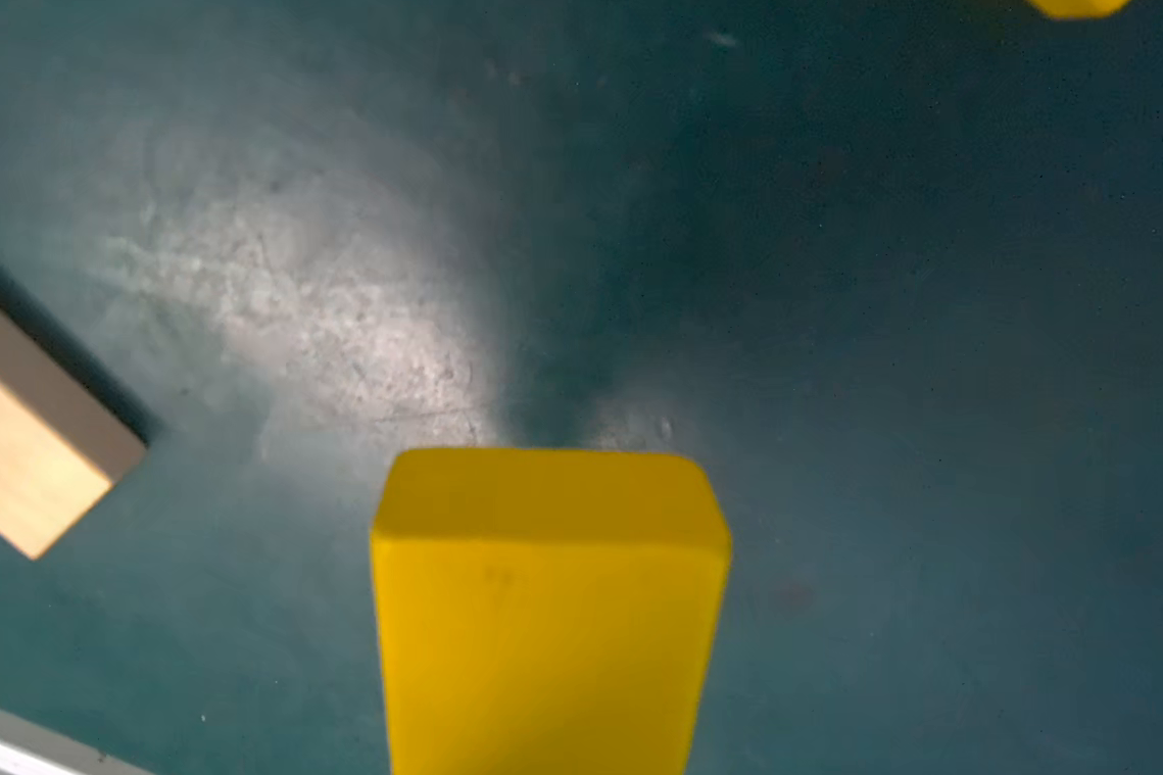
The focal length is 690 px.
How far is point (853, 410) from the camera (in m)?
0.132
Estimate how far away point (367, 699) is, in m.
0.174
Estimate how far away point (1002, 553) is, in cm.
14.5
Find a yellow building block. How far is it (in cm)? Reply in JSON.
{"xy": [548, 563], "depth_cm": 5.6}
